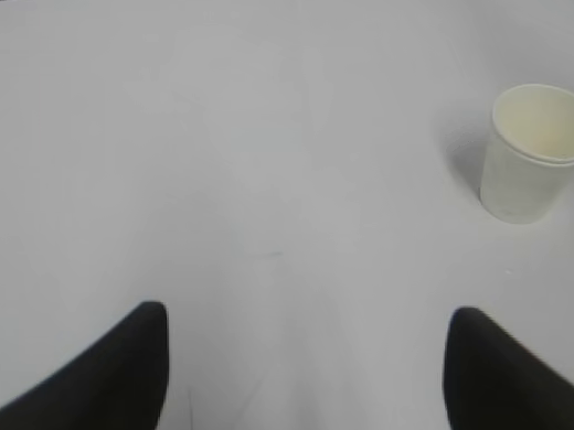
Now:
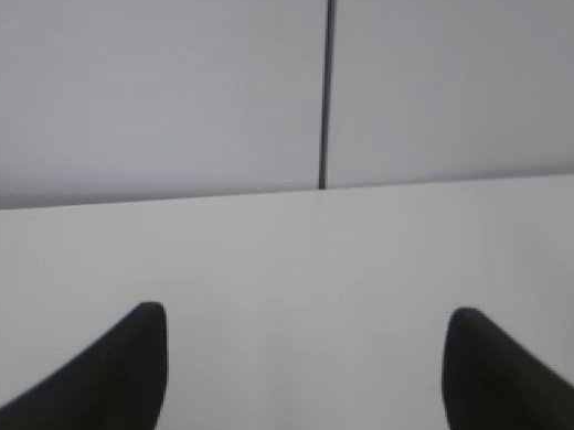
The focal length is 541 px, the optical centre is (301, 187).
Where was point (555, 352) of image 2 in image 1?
[465, 57]
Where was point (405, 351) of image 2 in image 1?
[351, 66]
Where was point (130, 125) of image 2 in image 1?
out of view
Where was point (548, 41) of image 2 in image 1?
out of view
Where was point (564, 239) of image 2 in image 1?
out of view
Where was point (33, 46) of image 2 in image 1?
out of view
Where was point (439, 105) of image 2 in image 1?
out of view
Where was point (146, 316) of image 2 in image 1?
on the gripper
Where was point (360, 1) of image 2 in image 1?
out of view
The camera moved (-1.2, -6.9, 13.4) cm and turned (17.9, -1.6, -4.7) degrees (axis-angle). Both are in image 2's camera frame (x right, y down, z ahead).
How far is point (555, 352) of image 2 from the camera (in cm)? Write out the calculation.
Same point in image 1: (465, 57)
Lens distortion: small
With the camera's turn undone = (465, 57) rotated by (-17.9, 1.6, 4.7) degrees = (481, 242)
Shift in y = 242 − 352 = -110 px
Pixels from centre = 242 − 187 = 55 px
Depth = (focal length × move down − pixels from centre × move ahead) ÷ shift = (541 × (-6.9) − 55 × 13.4) ÷ (-110) = (-3732.9 − 737) ÷ (-110) = -4469.9 ÷ (-110) = 40.6 cm
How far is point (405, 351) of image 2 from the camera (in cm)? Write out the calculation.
Same point in image 1: (351, 66)
Lens distortion: small
With the camera's turn undone = (351, 66) rotated by (-17.9, 1.6, 4.7) degrees = (368, 242)
Shift in y = 242 − 351 = -109 px
Pixels from centre = 242 − 187 = 55 px
Depth = (focal length × move down − pixels from centre × move ahead) ÷ shift = (541 × (-6.9) − 55 × 13.4) ÷ (-109) = (-3732.9 − 737) ÷ (-109) = -4469.9 ÷ (-109) = 41.0 cm
